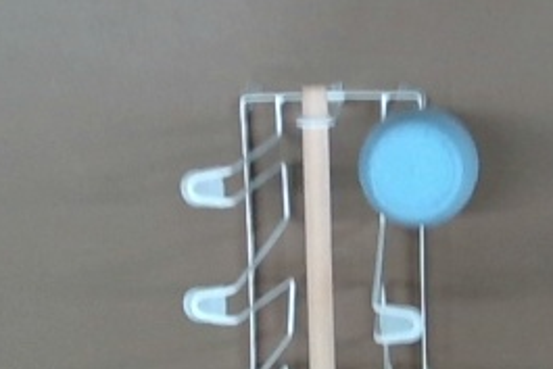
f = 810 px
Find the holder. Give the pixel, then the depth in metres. (318, 301), 0.43 m
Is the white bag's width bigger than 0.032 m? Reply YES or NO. I can't find the white bag in this picture.
